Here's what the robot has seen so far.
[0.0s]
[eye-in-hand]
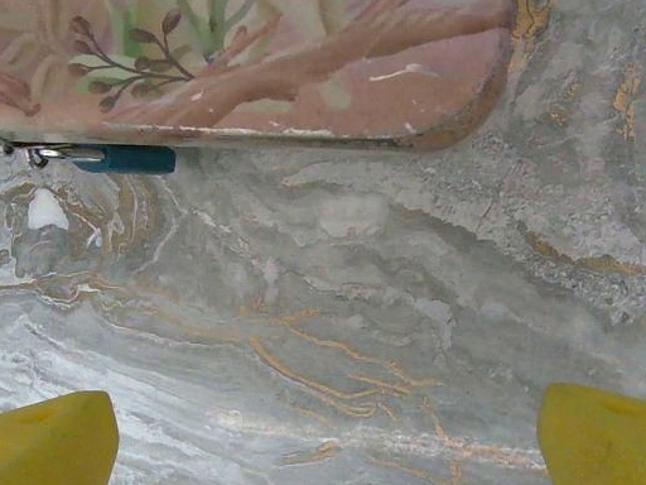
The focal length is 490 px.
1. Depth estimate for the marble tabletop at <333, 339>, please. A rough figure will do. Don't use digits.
Seven inches.
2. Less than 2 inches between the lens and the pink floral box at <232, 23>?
Nope.
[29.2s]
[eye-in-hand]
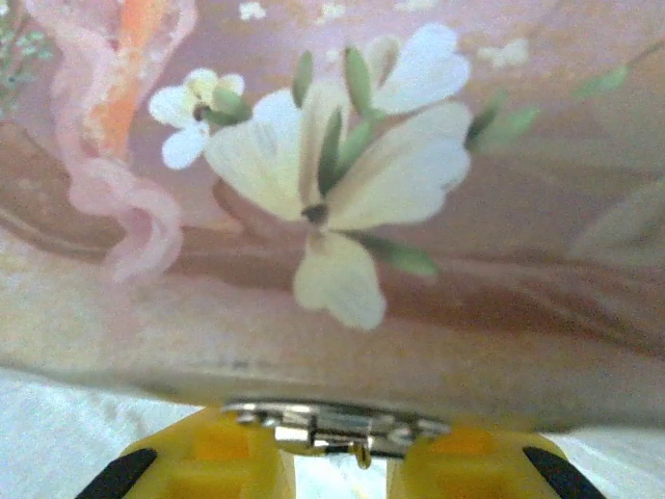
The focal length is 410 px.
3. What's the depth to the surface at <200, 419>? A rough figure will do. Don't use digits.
Three inches.
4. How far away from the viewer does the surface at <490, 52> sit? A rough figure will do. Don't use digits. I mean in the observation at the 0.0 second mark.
Three inches.
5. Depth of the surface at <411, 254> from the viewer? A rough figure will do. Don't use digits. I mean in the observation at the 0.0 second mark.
Seven inches.
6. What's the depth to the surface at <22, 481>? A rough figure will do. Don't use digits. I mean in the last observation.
Eight inches.
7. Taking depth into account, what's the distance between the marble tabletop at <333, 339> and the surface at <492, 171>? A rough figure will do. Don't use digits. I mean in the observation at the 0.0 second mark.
Three inches.
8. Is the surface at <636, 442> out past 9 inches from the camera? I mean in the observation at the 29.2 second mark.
Nope.
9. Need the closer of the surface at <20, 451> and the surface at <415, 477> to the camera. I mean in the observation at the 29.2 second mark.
The surface at <415, 477>.
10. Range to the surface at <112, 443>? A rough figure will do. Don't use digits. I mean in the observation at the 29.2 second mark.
Seven inches.
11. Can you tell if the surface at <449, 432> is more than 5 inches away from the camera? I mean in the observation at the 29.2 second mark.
Nope.
